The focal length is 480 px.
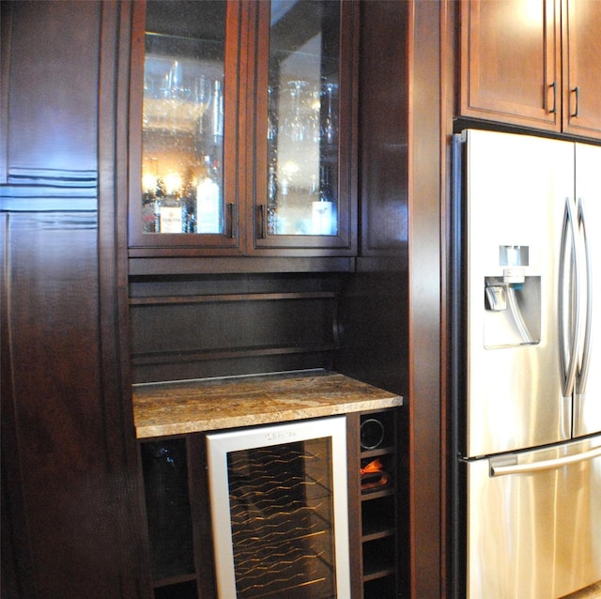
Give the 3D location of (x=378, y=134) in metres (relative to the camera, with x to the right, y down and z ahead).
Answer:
(0.28, -0.59, 1.74)

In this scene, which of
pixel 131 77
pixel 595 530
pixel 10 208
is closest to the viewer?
pixel 10 208

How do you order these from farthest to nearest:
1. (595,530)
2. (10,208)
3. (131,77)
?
(595,530) → (131,77) → (10,208)

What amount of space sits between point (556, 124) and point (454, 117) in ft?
1.57

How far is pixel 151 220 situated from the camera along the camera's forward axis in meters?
1.61

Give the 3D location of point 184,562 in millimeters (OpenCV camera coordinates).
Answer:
(-355, 806, 1476)

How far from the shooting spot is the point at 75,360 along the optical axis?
4.46 feet

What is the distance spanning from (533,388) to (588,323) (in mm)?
326

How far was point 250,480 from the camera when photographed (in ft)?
5.00

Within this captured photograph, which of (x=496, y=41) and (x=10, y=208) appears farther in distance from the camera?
(x=496, y=41)

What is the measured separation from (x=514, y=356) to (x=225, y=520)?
1090 mm

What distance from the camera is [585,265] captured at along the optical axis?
1750 millimetres

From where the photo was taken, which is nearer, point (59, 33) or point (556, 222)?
point (59, 33)

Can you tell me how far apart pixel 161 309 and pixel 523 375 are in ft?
4.50

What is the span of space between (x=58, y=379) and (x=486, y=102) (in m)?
1.64

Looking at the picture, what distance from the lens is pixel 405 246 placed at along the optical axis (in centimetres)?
160

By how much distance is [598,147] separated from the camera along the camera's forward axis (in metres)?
1.83

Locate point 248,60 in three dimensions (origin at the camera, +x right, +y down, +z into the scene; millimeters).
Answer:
(-183, -838, 1691)

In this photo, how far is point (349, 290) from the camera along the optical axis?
6.59 feet

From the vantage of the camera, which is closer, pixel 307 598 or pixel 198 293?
pixel 307 598

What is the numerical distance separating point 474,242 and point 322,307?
77 cm

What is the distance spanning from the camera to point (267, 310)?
208 cm

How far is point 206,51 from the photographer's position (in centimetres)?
167
